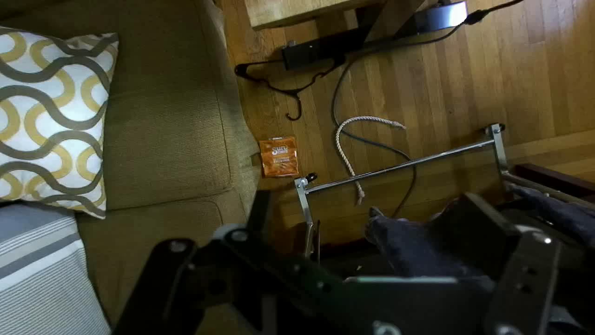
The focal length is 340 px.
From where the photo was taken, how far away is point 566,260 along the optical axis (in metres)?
0.11

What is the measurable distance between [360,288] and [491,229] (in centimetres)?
7.2

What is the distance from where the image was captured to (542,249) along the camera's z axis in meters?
0.11

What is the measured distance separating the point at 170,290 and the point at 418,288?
0.221ft

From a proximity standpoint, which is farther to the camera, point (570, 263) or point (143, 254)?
point (143, 254)

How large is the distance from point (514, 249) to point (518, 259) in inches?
0.56

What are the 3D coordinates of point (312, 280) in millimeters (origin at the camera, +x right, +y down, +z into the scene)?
(3, 29, 88)

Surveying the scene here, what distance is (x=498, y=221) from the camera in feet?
0.43

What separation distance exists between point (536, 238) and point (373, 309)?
0.07 m

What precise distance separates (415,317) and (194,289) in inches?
2.55

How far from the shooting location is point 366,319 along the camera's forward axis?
72 millimetres

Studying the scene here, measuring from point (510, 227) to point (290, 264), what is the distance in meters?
0.09

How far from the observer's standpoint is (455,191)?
1229 mm

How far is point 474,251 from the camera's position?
143mm

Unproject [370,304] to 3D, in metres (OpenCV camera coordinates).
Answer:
(0.016, 0.031, 0.078)

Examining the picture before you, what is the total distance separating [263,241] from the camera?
116mm

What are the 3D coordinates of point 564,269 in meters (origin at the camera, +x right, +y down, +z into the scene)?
(0.085, 0.032, 0.110)

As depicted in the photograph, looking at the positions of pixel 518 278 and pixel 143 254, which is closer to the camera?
pixel 518 278

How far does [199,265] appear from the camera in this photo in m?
0.11

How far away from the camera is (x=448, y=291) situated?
9.5cm
